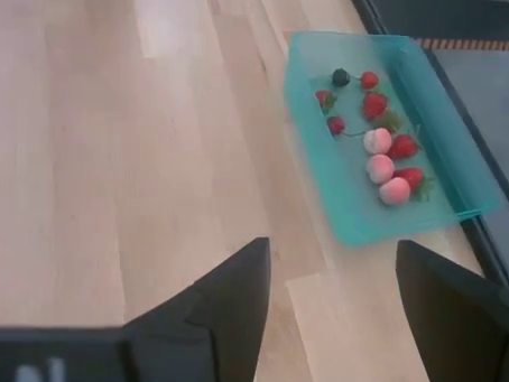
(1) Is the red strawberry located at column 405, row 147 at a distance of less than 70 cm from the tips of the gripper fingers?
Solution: yep
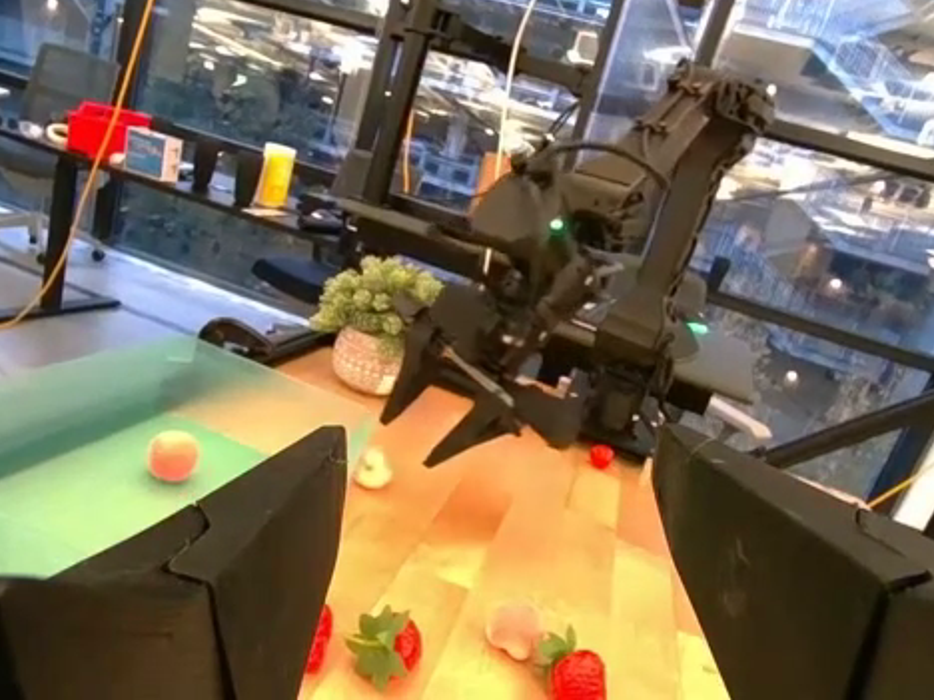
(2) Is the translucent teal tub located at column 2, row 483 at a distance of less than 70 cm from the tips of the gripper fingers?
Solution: yep
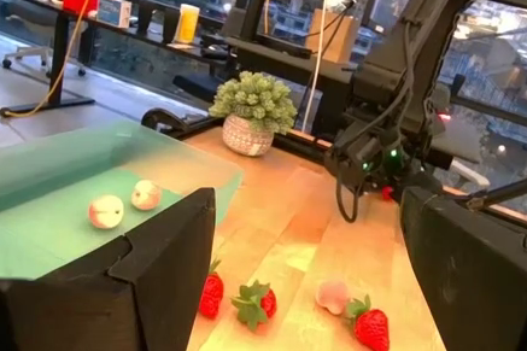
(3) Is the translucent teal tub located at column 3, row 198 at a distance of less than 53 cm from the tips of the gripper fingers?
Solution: yep
